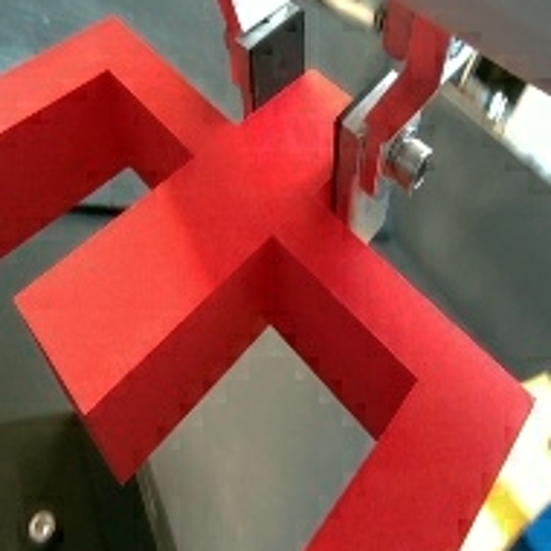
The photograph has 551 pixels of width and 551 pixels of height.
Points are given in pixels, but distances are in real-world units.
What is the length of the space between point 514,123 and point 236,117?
0.376 metres

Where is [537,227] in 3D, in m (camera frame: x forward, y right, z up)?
(0.466, 0.276, 0.038)

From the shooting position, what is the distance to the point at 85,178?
0.152m

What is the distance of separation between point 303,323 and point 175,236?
0.036 m

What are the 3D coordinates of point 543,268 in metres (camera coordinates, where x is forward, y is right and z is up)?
(0.457, 0.277, 0.006)

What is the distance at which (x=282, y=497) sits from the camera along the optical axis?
10.14 inches

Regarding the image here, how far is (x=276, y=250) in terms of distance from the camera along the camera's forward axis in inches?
4.39

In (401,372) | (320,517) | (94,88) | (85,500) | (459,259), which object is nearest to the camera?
(401,372)

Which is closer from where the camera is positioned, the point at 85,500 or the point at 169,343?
the point at 169,343

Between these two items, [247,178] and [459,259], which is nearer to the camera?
[247,178]

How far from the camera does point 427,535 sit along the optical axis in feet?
0.259

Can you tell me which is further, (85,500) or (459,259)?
(459,259)

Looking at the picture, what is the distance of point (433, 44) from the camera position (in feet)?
0.322

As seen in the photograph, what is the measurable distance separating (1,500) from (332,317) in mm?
163

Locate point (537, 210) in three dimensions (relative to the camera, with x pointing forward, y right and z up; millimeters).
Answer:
(467, 277, 52)

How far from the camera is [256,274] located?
11.2 cm

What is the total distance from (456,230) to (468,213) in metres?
0.019

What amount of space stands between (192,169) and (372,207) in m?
0.050

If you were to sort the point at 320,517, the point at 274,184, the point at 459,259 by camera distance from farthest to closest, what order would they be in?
the point at 459,259 > the point at 320,517 > the point at 274,184

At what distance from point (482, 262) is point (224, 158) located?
0.449m

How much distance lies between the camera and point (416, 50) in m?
0.102

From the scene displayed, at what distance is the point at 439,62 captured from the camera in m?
0.099

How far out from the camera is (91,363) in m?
0.091
